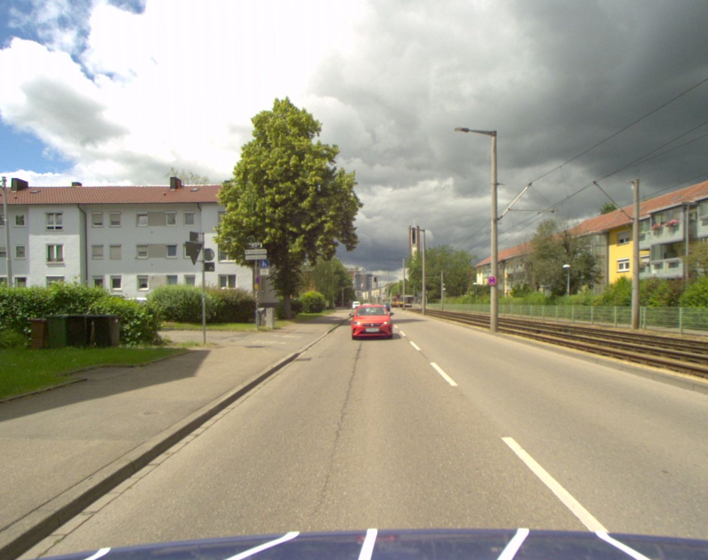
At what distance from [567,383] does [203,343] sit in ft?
42.3

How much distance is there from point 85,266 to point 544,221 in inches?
1513

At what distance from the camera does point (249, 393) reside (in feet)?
26.9

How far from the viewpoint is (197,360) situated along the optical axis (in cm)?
1208

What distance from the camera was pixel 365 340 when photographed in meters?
18.9

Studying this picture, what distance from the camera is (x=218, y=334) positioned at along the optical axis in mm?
19965

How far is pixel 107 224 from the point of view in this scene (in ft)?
128

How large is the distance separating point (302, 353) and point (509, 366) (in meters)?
6.90

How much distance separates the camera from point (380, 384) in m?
8.86

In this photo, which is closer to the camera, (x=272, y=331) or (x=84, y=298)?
(x=84, y=298)

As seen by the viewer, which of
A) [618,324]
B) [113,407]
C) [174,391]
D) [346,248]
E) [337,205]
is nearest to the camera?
[113,407]

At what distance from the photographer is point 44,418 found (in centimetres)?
614

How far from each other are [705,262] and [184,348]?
2727 centimetres

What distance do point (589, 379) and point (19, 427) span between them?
948 centimetres

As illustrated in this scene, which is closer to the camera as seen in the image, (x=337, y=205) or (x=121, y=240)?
(x=337, y=205)

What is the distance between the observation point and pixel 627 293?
25.3 meters

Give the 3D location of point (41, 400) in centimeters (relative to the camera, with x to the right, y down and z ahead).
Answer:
(-490, 191, 715)

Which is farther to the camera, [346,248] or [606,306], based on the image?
[346,248]

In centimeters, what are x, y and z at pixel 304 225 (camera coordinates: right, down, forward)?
(-321, -356, 3035)

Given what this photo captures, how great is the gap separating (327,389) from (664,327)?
1743 centimetres

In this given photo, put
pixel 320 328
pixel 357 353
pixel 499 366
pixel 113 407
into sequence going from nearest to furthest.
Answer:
pixel 113 407, pixel 499 366, pixel 357 353, pixel 320 328

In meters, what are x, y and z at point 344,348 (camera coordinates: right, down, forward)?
(-0.31, 2.49, 15.96)

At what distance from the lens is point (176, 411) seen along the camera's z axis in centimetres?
662
